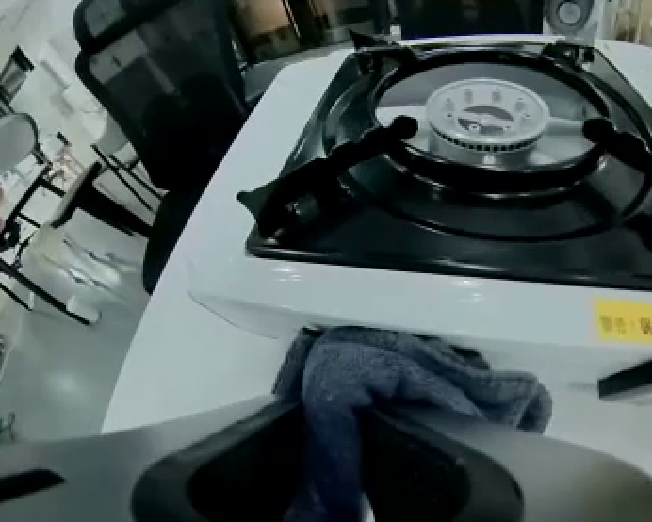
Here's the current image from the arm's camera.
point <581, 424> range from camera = 11.2 cm.
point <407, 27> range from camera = 69.7 cm.
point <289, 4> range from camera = 231.6 cm.
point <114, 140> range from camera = 125.9 cm.
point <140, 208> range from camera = 185.7 cm.
